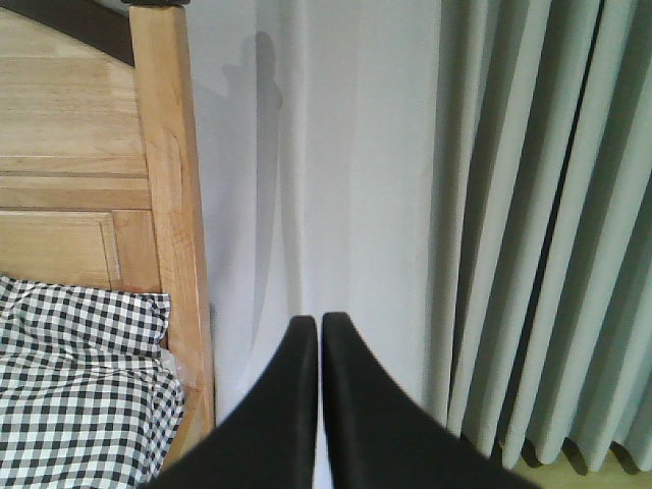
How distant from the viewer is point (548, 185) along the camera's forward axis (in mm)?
945

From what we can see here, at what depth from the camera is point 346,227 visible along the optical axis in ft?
2.932

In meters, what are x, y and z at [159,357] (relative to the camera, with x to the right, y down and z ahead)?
(-0.253, 0.219, 0.826)

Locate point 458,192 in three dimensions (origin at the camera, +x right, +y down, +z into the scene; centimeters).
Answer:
(26.7, -5.7, 94.0)

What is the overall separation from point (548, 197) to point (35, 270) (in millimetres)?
908

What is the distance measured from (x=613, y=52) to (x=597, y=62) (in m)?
0.029

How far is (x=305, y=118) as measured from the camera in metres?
0.800

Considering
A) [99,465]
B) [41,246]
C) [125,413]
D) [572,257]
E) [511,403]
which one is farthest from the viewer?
[511,403]

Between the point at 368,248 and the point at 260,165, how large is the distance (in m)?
0.242

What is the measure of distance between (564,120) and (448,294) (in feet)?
1.278

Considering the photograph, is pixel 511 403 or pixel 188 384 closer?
pixel 188 384

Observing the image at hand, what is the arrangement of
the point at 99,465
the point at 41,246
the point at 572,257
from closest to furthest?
1. the point at 99,465
2. the point at 41,246
3. the point at 572,257

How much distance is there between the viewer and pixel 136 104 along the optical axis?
726 mm

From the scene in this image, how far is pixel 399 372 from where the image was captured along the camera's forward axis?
95.2 centimetres

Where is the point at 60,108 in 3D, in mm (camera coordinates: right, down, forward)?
(-366, -165, 733)

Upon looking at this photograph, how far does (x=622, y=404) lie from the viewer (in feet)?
3.718

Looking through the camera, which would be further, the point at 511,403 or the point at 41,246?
the point at 511,403

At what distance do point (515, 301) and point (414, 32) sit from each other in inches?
22.86

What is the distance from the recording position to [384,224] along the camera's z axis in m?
0.886

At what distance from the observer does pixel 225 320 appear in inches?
37.05

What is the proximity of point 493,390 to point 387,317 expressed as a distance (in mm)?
393

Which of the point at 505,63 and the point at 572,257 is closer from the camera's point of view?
the point at 505,63

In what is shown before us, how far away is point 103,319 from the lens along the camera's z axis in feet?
2.610
